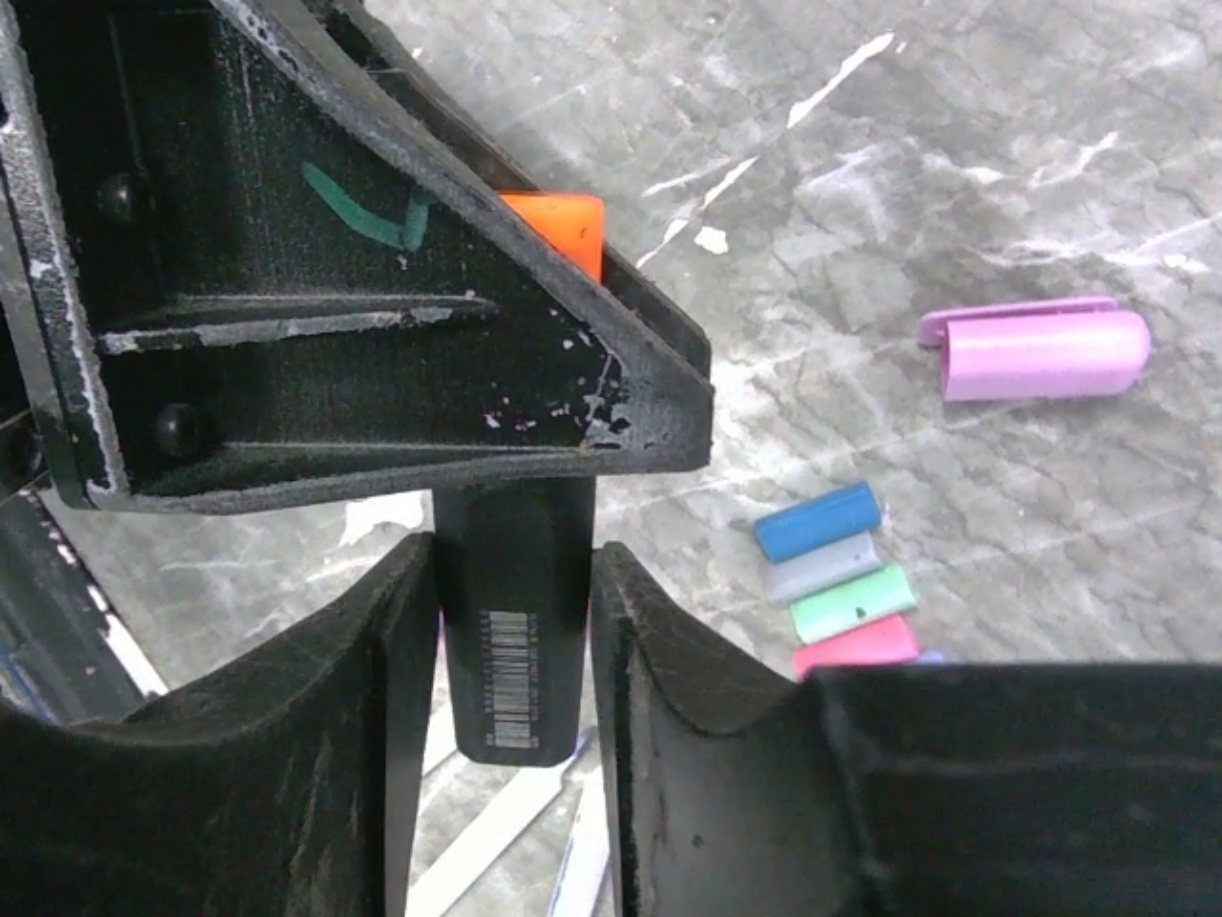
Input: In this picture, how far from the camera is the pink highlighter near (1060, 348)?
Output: 179 mm
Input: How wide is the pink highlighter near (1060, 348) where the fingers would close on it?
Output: 22 mm
